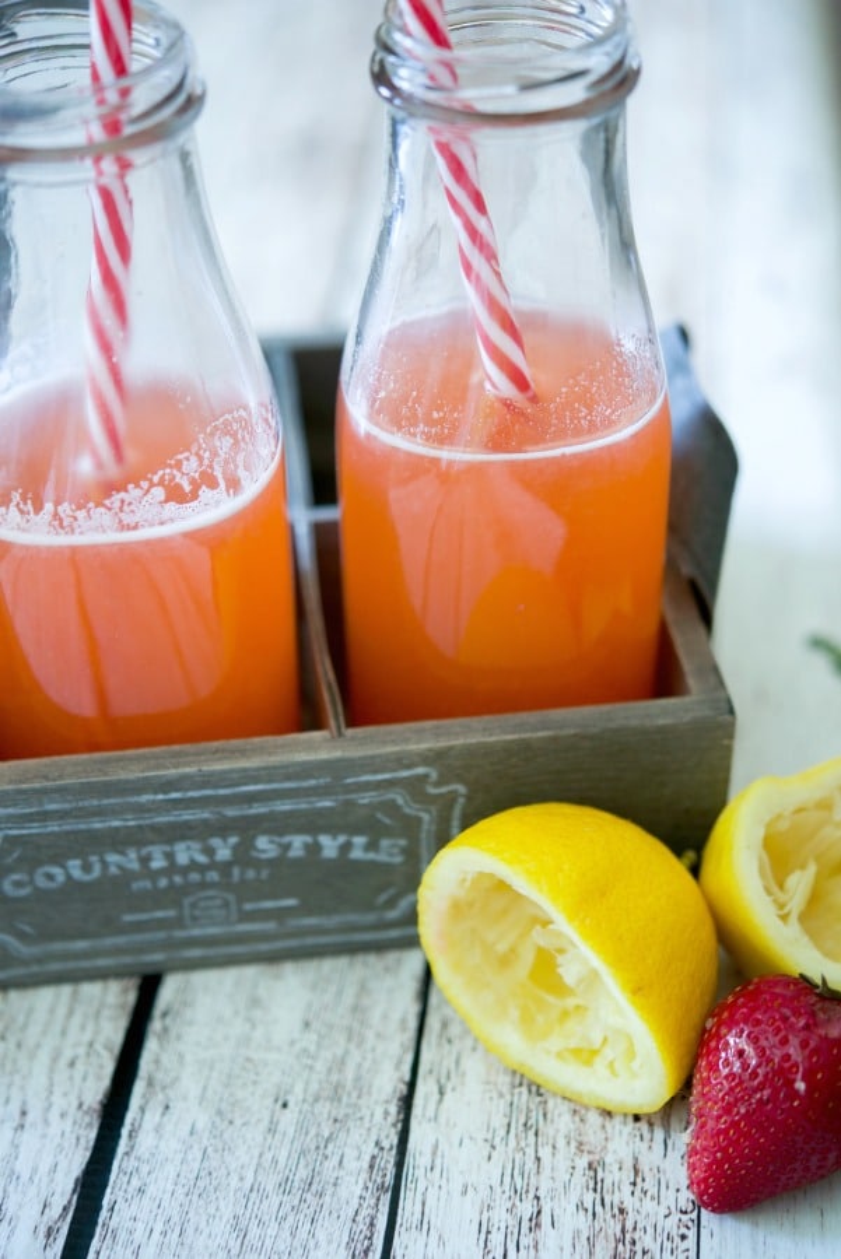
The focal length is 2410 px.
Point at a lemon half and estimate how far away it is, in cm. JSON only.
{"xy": [573, 951], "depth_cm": 42.7}
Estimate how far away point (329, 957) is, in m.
0.46
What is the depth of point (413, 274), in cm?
42.7
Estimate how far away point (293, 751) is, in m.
0.43
